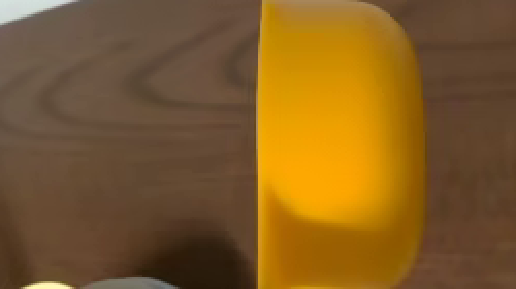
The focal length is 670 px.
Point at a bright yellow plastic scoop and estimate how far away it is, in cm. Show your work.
Position in the image: (337, 67)
Opposite edges: (259, 168), (424, 166)
Apparent size = √((424 − 259)² + (168 − 166)²) = 165 px
Real size ≈ 2.6 cm
Depth = focal length × real size / apparent size = 670 × 2.6 / 165 = 10.6 cm
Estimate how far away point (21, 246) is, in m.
0.52
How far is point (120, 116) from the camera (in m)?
0.52
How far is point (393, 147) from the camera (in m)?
0.10
